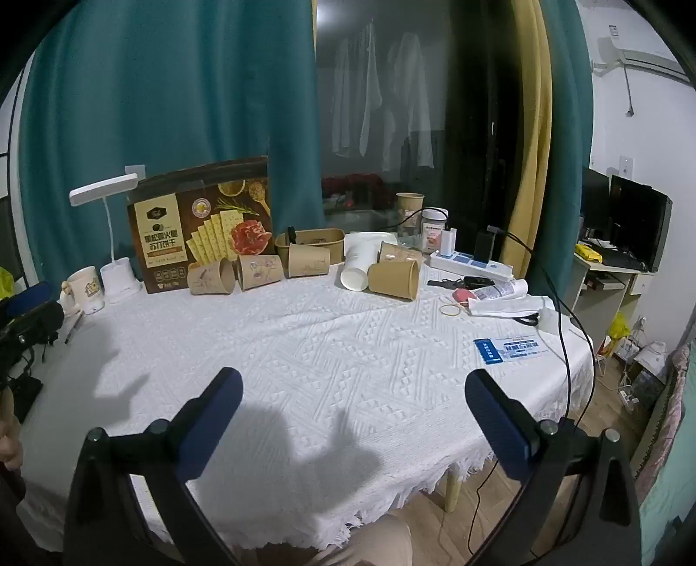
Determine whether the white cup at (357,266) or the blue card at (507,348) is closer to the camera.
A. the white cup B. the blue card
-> B
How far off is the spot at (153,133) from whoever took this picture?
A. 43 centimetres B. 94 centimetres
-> A
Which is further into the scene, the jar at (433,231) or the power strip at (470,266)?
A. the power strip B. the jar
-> B
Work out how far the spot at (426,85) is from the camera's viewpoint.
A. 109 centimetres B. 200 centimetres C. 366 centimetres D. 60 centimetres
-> A
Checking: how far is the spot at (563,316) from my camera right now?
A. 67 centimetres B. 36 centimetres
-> B
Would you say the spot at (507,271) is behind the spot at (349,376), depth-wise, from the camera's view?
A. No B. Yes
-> B
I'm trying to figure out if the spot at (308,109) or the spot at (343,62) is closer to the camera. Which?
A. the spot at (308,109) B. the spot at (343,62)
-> A
